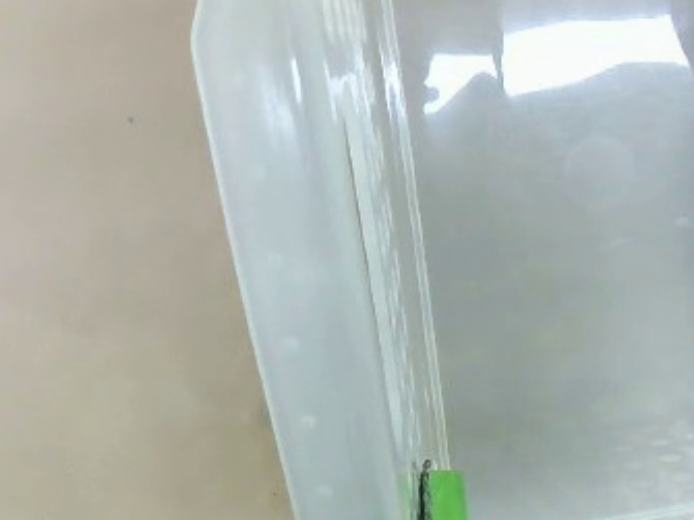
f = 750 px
- what is distance of point column 568, row 400 to the camera
Measure in cm.
- 19.4cm.
- Point column 162, row 266: less than 8cm from camera? (yes/no)
- No.
- Now determine: point column 291, row 274 or point column 552, row 361, which is farther from the camera?
- Point column 552, row 361.
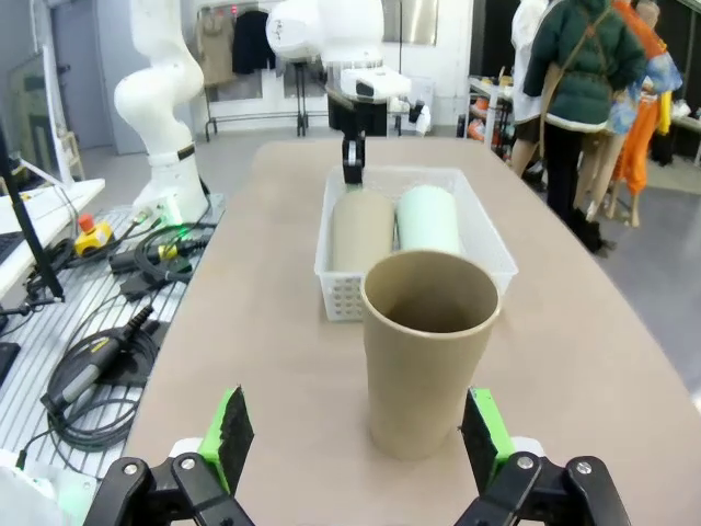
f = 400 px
- what is distance of point column 88, row 365 to the camera
Measure in cm.
- 49.0cm.
- Point column 517, row 231: less than 130cm from camera? (yes/no)
- Yes.
- Now determine: point column 686, row 239 or point column 312, row 346, which is farther from the camera?
- Point column 686, row 239.
